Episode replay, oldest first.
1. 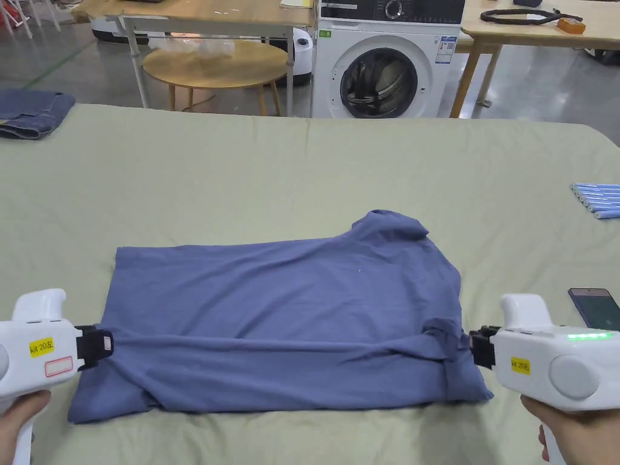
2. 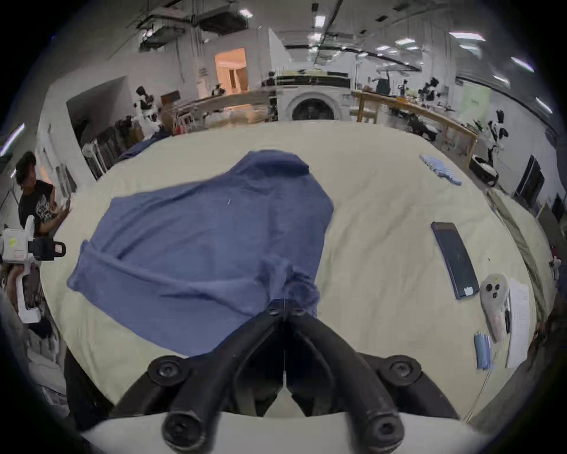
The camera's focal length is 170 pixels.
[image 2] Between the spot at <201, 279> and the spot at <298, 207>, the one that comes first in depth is the spot at <201, 279>.
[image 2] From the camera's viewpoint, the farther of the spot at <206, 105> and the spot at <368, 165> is the spot at <206, 105>.
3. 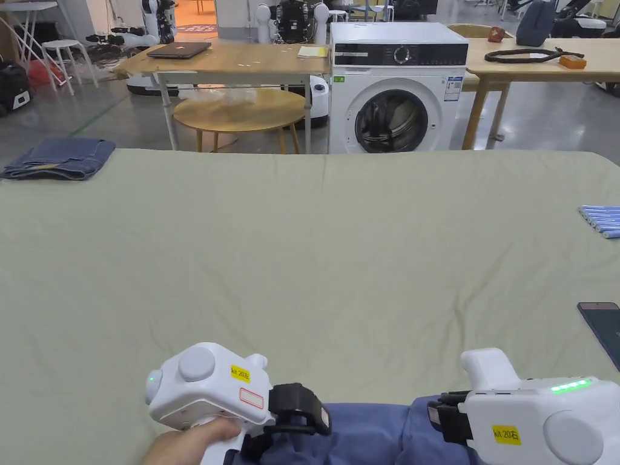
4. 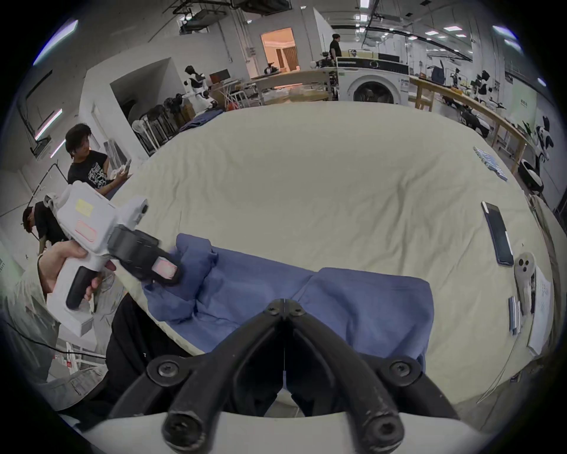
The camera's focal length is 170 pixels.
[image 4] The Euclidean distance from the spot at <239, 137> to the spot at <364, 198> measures 53.5 cm.
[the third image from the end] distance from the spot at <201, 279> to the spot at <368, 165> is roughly 48.0 cm
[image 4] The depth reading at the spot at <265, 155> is 45.6 cm.
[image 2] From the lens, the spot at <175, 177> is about 44.1 cm away.
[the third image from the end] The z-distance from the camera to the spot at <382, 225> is 26.7 cm.
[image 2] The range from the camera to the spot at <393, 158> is 45.1 cm.
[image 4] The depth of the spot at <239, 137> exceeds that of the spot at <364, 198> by 29.4 cm.
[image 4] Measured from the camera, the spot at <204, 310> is 21.7 cm away.
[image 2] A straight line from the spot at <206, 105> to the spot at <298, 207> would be 158.6 cm long.
